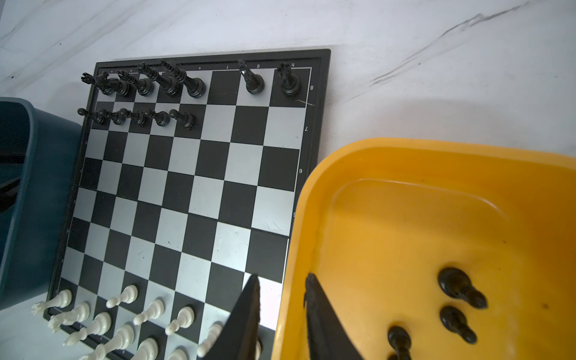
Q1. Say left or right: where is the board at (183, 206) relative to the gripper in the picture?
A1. left

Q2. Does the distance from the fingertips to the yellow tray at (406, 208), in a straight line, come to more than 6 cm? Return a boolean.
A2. true

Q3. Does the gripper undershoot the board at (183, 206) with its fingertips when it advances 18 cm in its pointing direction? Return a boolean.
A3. false

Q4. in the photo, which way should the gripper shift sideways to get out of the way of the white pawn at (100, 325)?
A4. right

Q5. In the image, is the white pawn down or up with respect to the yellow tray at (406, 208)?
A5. down

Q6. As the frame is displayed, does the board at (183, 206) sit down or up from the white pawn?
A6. up

